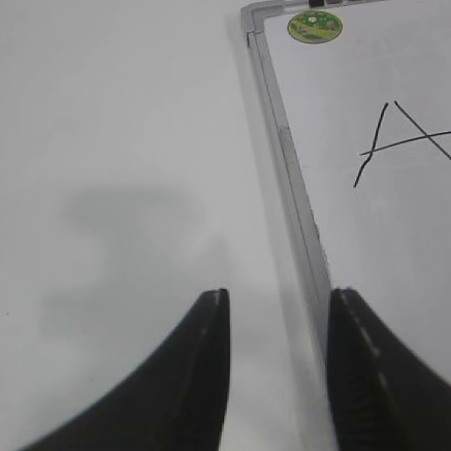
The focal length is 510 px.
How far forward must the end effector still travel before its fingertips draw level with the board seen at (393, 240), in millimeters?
approx. 227mm
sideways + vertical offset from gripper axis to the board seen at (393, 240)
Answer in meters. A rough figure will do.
right: 0.08m; down: 0.09m
